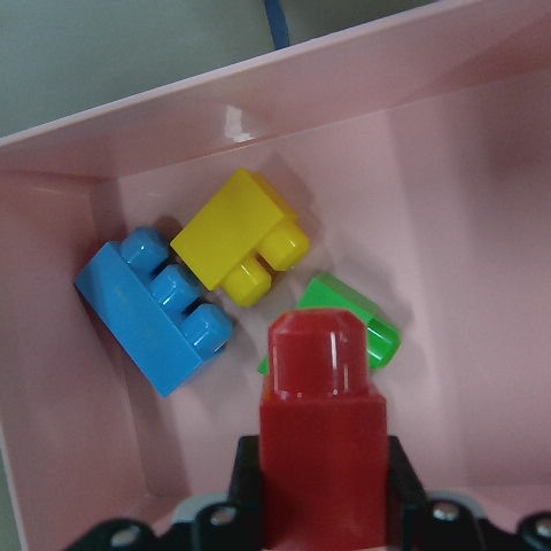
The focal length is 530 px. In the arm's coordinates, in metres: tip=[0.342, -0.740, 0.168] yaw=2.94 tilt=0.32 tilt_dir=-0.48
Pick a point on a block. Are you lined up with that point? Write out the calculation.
Block: pixel (145, 297)
Spot straight below the gripper: (318, 467)
Error right in the picture ≈ -0.137 m
Error up in the picture ≈ 0.043 m
Picture right, in the arm's axes = (cos(yaw), sin(yaw)) = (cos(2.94), sin(2.94)) = (-0.980, 0.200)
Picture up, in the arm's axes = (-sin(yaw), cos(yaw)) = (-0.200, -0.980)
Move = error right · picture right + error up · picture up = -0.137 · (-0.980, 0.200) + 0.043 · (-0.200, -0.980) = (0.126, -0.070) m
Goal = tip + move = (0.342, -0.740) + (0.126, -0.070) = (0.468, -0.810) m
Distance to move = √(0.126² + (-0.070)²) = 0.144 m
Lined up (within 0.02 m)? 0.144 ≥ 0.02, so no
